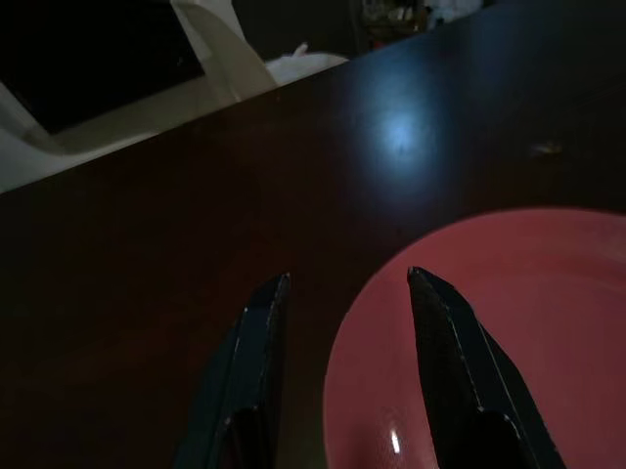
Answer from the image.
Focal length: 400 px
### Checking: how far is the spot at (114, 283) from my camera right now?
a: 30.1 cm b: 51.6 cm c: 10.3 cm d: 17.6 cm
a

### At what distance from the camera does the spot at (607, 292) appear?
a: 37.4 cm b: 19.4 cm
b

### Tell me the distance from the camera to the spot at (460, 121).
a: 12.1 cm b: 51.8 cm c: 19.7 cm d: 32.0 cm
d

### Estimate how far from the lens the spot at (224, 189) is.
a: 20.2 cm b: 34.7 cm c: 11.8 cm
b

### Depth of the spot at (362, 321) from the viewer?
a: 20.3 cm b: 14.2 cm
a

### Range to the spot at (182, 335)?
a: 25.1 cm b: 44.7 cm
a

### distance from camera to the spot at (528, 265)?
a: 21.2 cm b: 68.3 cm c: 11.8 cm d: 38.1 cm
a

